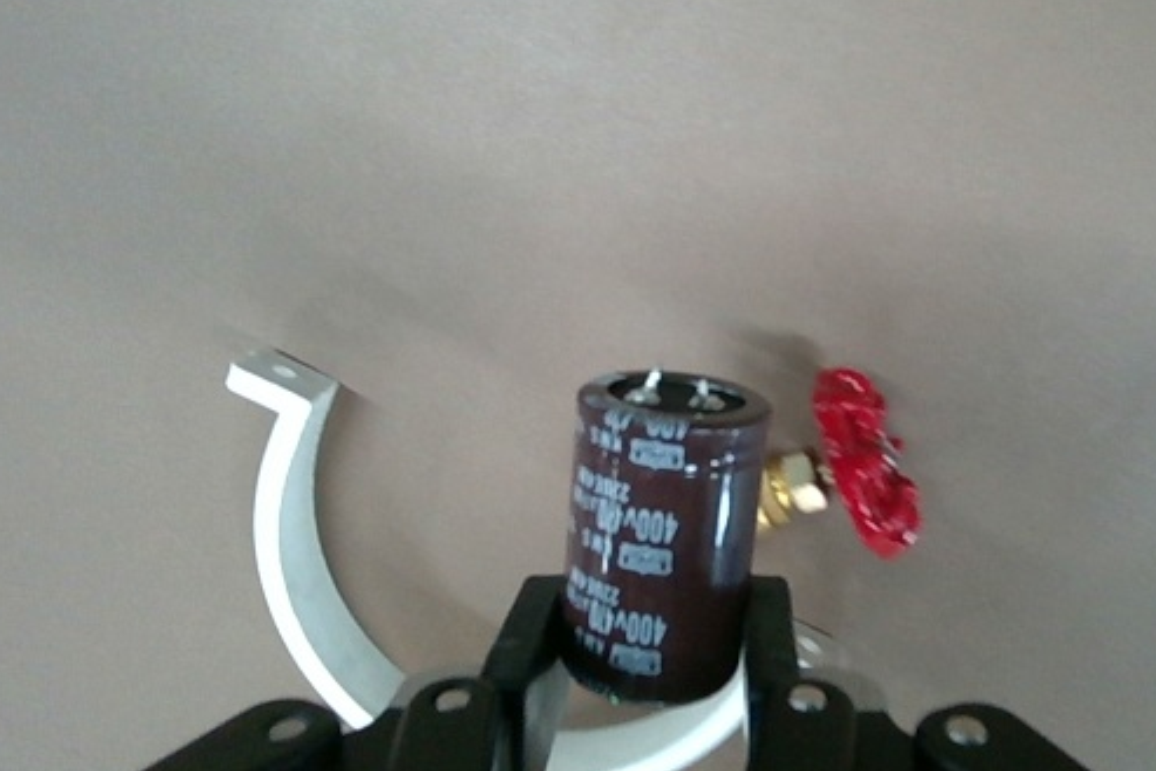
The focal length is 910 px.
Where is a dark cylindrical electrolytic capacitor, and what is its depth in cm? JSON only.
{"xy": [667, 472], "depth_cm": 13.1}
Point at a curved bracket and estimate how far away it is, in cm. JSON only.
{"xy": [620, 758], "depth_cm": 27.5}
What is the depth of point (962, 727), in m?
0.109
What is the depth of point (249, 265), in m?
0.276
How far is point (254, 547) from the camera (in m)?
0.291
